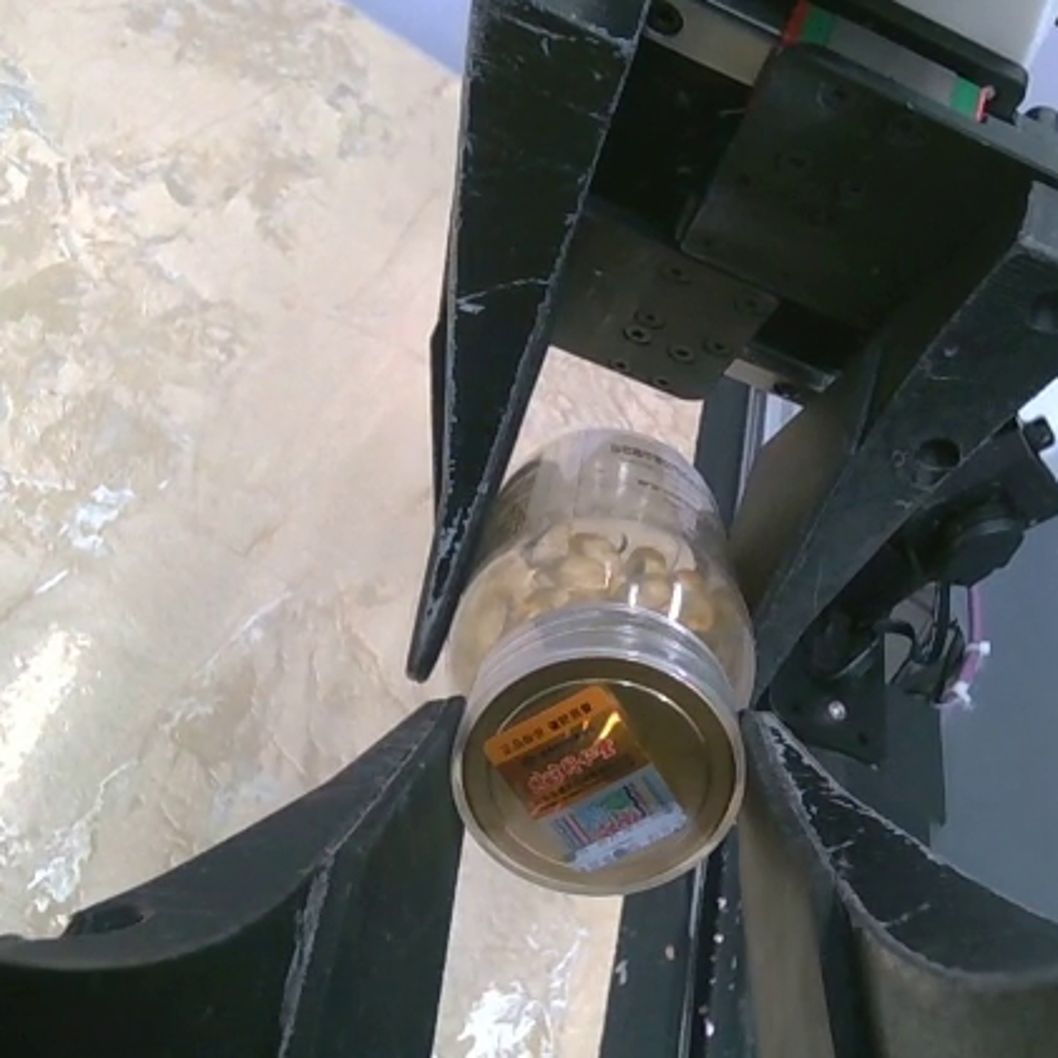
What's the minimum gripper opening that fits around the bottle near (601, 649)?
A. 5 cm B. 10 cm
A
